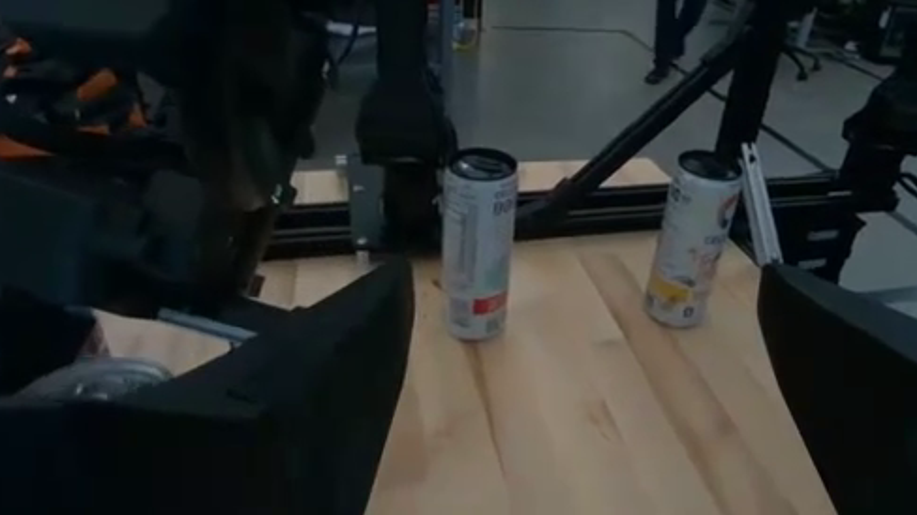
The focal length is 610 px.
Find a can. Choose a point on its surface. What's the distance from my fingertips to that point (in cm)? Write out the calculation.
Where the fingertips would meet: pixel (603, 297), depth ≈ 11.0 cm
Can: pixel (707, 183), depth ≈ 49.2 cm
Forward = object depth - fingertip depth = 49.2 - 11.0 = 38.2 cm
Right of the fingertips ≈ 11.9 cm
Down from the fingertips ≈ -2.5 cm
Total distance = √(forward² + right² + down²) = √(38.2² + 11.9² + (-2.5)²) = 40.1 cm
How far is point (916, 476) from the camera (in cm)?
7.2
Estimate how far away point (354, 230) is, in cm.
61.1
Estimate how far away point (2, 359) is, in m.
0.218
